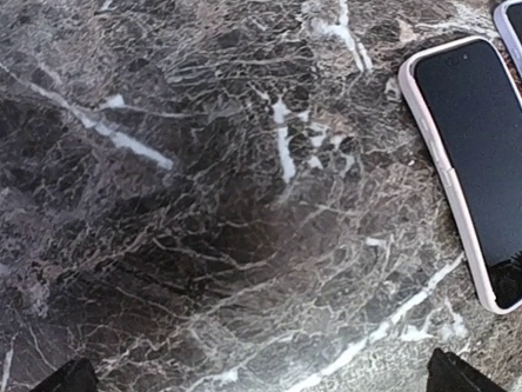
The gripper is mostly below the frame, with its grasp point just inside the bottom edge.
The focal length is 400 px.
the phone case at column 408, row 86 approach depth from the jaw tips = 13.0 centimetres.
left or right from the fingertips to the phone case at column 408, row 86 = Right.
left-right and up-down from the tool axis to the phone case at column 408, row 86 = 7.5 centimetres right; 4.8 centimetres up.
